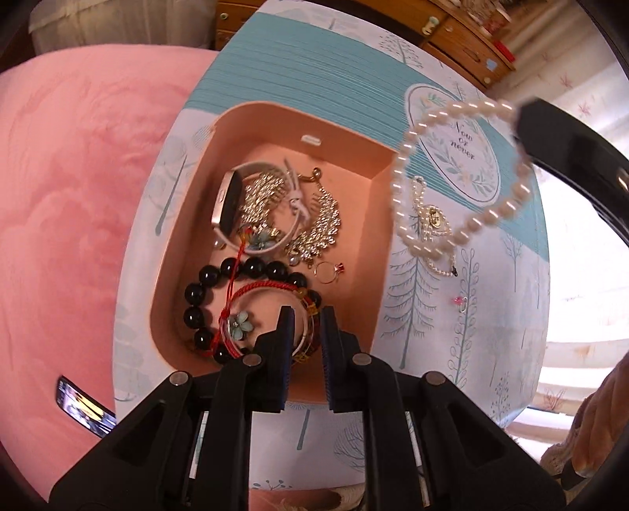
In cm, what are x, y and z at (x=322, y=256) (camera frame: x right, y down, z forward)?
(1.1, 0.7, 18.2)

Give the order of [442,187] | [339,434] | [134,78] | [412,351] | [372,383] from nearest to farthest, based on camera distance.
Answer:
1. [372,383]
2. [339,434]
3. [412,351]
4. [442,187]
5. [134,78]

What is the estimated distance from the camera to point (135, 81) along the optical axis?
285 mm

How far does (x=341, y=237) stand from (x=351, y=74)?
21.2 cm

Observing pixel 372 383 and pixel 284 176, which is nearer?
pixel 372 383

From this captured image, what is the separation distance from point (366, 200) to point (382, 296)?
0.09 meters

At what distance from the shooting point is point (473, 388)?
0.691ft

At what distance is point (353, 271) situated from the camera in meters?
0.19

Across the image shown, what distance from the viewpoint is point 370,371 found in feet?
0.23

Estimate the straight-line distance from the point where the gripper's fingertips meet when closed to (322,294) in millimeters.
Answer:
48

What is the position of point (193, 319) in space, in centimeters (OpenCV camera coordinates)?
(-7.5, 4.7, 14.0)

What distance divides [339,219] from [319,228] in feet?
0.07

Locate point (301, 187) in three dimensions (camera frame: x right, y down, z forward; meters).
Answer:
(-0.006, -0.047, 0.187)

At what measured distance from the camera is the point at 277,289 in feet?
0.55

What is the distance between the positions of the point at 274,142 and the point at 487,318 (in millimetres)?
310

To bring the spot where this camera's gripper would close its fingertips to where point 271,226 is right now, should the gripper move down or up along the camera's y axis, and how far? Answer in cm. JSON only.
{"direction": "up", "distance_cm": 5.0}

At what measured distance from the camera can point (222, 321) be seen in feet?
0.45

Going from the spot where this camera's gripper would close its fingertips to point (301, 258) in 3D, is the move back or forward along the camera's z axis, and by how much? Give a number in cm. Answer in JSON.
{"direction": "forward", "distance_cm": 4.0}

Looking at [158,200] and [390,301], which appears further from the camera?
[390,301]

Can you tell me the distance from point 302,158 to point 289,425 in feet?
0.72

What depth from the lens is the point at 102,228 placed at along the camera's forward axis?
0.809ft

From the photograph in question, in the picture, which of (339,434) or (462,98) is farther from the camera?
(462,98)

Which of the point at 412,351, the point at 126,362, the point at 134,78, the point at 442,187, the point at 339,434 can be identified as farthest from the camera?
the point at 134,78

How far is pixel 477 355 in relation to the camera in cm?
21.9

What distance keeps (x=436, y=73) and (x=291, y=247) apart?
1.400 ft

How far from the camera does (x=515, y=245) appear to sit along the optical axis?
0.913 ft

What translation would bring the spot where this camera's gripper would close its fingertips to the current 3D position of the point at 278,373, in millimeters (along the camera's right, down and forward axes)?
(-10, 7, -59)
